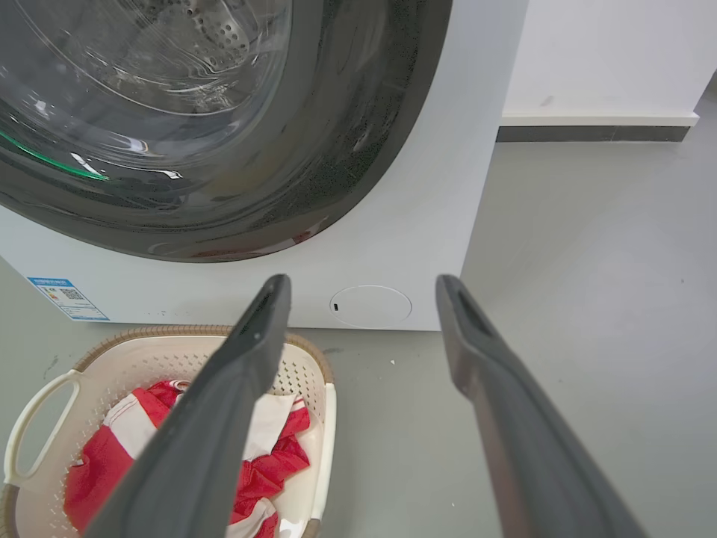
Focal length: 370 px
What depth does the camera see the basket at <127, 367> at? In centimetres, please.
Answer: 45.9
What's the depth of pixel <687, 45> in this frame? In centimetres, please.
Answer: 75.6
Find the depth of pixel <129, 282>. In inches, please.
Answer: 20.0
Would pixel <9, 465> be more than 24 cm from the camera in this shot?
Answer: Yep
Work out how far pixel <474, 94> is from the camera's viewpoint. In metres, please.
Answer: 0.287
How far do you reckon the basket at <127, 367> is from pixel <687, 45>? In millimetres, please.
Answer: 1215
